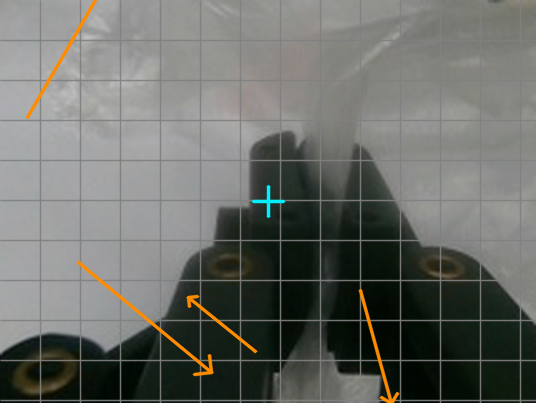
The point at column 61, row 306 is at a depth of 0.140 m.
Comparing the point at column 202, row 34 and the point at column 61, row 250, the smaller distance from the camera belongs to the point at column 61, row 250.
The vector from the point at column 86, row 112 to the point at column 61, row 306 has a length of 0.062 m.
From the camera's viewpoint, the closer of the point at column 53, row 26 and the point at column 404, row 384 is the point at column 404, row 384.
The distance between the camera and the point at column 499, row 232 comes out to 0.124 m.
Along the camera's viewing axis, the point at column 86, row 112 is 0.170 m out.
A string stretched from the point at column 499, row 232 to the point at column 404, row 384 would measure 0.065 m.
